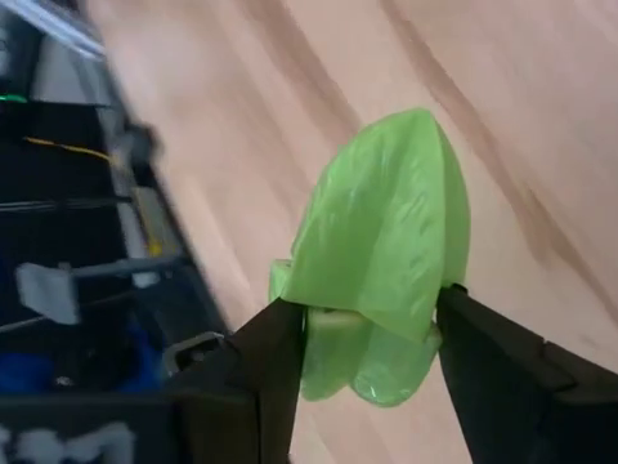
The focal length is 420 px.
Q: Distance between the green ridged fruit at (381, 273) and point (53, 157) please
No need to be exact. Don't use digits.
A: Two hundred thirty-one centimetres.
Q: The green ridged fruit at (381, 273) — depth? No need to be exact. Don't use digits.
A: Nine centimetres.
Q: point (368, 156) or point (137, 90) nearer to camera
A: Point (368, 156).
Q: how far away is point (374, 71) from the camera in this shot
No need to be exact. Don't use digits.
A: Twenty centimetres.
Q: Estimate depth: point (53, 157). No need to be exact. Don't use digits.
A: Two hundred two centimetres.
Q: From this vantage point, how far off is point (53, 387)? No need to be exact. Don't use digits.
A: Seventy-five centimetres.
